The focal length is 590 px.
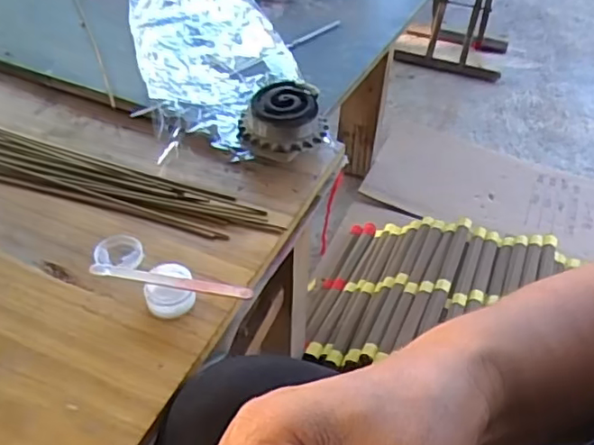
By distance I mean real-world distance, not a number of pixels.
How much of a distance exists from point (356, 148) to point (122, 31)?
59.7cm

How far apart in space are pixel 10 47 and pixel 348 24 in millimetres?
414

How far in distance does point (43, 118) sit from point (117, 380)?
341mm

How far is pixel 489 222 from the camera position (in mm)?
1159

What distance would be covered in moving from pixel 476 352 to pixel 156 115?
480mm

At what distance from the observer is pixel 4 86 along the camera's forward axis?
0.680 meters

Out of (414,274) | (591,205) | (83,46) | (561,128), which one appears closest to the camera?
(83,46)

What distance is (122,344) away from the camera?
432 millimetres

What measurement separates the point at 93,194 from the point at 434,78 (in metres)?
1.187

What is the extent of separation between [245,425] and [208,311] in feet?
0.955

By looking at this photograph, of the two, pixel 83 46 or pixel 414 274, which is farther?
pixel 414 274

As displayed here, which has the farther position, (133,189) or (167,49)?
(167,49)

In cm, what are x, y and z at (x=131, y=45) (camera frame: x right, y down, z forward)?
(-19.0, -20.4, 68.9)

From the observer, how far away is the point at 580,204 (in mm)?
1174

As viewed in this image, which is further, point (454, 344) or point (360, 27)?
point (360, 27)

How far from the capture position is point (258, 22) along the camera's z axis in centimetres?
74.4

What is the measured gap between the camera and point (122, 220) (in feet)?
1.706

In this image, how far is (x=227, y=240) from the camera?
51.0 cm

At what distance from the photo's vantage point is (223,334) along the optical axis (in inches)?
17.88

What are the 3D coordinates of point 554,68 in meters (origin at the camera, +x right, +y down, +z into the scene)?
(0.694, -0.414, 1.560)

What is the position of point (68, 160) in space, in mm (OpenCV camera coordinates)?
(-219, -59, 576)

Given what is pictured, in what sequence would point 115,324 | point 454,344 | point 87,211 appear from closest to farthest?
1. point 454,344
2. point 115,324
3. point 87,211

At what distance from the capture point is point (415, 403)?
0.176 meters
